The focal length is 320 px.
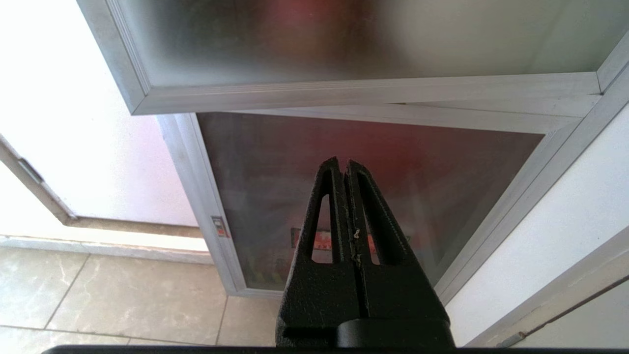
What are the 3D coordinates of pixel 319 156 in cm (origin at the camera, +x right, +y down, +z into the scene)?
(0.2, -3.5, 57.3)

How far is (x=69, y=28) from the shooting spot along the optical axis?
25.72 inches

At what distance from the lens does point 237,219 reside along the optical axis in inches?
28.98

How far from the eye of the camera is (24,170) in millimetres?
980

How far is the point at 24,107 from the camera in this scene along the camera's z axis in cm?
81.2

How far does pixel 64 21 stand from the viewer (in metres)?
0.643

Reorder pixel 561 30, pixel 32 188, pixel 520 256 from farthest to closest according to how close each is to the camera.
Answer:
pixel 32 188 > pixel 520 256 > pixel 561 30

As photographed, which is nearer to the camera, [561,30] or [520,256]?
[561,30]

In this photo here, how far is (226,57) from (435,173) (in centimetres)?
40.0

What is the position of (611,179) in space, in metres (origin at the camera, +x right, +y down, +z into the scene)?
(0.430, 0.005, 0.470)

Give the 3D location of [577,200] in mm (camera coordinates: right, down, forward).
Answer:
(428, 41, 529)

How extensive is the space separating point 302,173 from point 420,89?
10.19 inches

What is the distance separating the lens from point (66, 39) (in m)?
0.670

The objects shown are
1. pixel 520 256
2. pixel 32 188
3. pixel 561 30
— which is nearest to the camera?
pixel 561 30

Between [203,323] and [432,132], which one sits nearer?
[432,132]

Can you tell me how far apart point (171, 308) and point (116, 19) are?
1064 mm

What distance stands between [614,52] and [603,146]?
14.8cm

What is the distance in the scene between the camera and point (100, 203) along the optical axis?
1101 mm

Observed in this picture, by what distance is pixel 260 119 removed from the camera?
52.3 cm

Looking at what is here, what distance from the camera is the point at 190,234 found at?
1160mm

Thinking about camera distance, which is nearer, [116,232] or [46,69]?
[46,69]

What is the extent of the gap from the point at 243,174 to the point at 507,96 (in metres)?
0.462

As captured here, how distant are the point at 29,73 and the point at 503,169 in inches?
40.86
